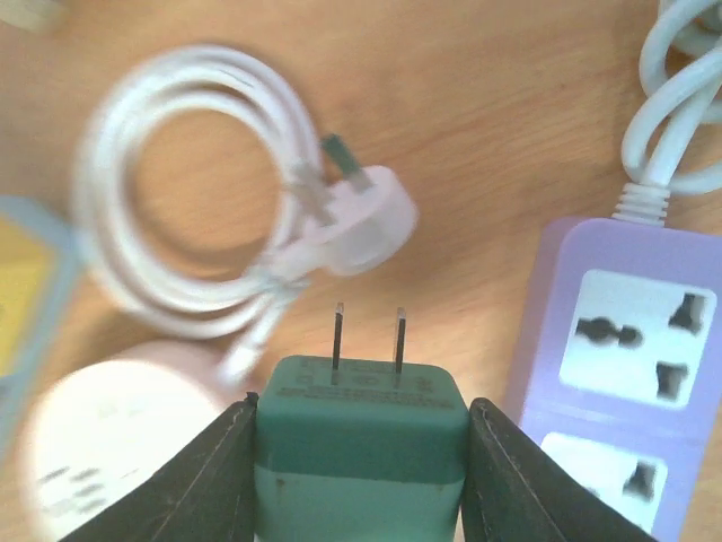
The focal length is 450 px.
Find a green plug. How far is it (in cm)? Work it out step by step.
Position in the image: (362, 439)
Edges: (256, 423), (467, 423)
Apparent size = 467 − 256 = 211 px
True size ≈ 3.9 cm
Distance = focal length × true size ÷ apparent size = 450 × 3.9 ÷ 211 = 8.3 cm
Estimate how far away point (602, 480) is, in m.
0.127
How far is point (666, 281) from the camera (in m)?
0.118
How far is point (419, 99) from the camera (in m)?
0.155
